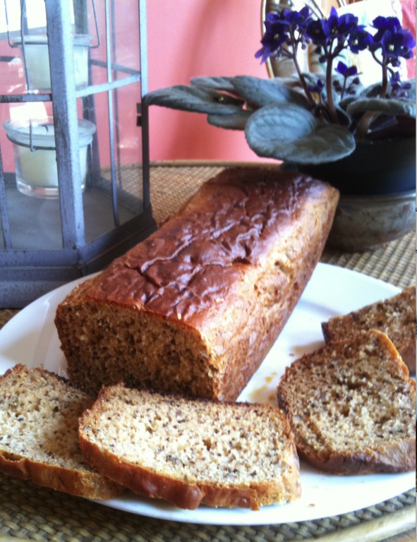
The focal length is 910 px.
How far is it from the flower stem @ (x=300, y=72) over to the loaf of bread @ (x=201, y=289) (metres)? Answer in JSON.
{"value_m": 0.226}
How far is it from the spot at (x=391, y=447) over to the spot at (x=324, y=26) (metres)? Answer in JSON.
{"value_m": 0.302}
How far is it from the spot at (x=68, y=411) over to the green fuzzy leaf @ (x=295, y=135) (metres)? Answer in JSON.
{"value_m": 0.261}
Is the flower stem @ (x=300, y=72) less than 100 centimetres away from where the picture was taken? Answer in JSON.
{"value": true}
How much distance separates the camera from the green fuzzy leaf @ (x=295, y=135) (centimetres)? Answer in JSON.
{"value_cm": 65.4}
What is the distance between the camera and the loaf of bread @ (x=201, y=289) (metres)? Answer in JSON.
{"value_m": 0.544}
